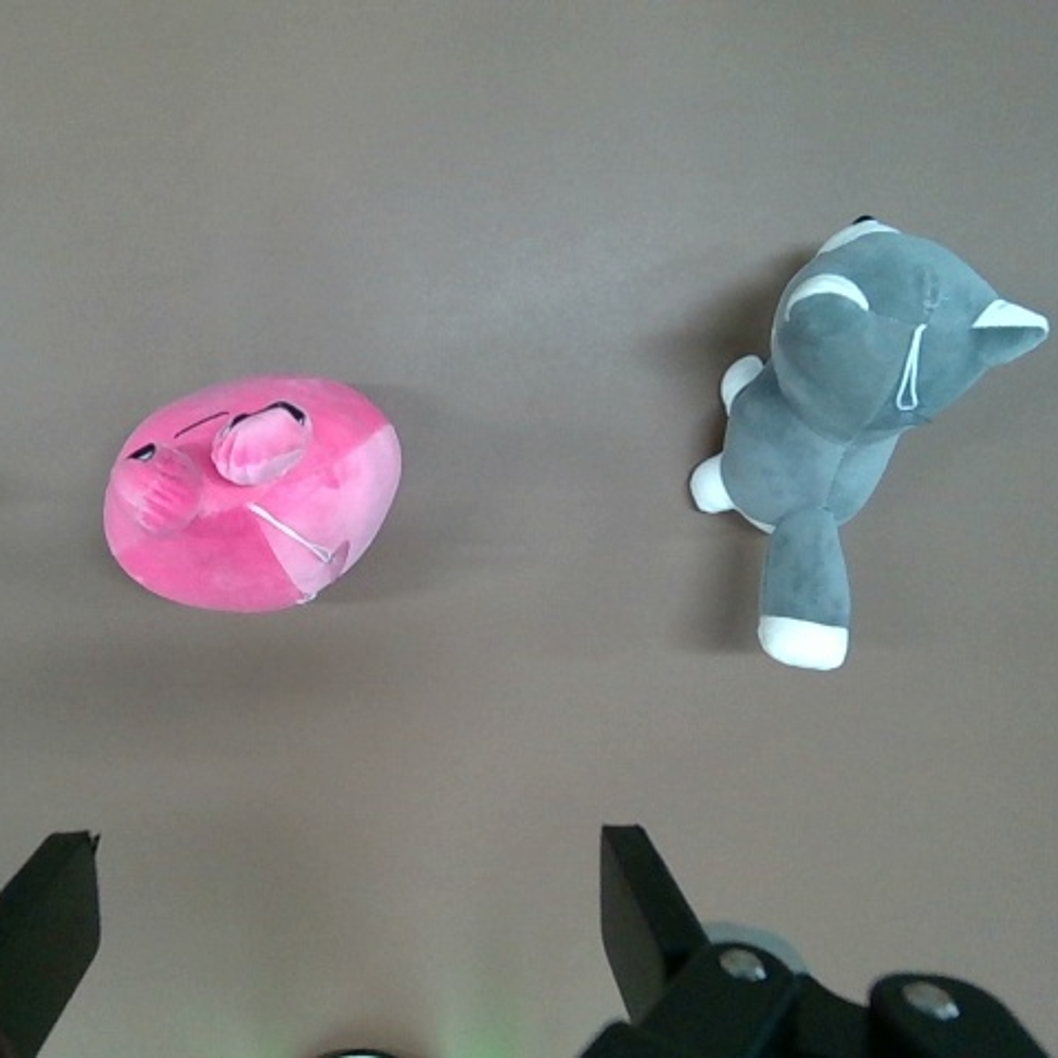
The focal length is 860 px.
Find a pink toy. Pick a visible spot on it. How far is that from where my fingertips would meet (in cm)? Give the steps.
Where the fingertips would meet: pixel (350, 843), depth ≈ 16.4 cm
Pink toy: pixel (252, 490), depth ≈ 46.6 cm
Ahead = object depth − fingertip depth = 46.6 − 16.4 = 30.2 cm
Right of the fingertips ≈ -7.3 cm
Down from the fingertips ≈ -8.3 cm
Straight-line distance = √(ahead² + right² + down²) = √(30.2² + (-7.3)² + (-8.3)²) = 32.2 cm
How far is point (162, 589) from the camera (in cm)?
52.6
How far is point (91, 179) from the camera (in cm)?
58.4
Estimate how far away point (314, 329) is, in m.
0.599
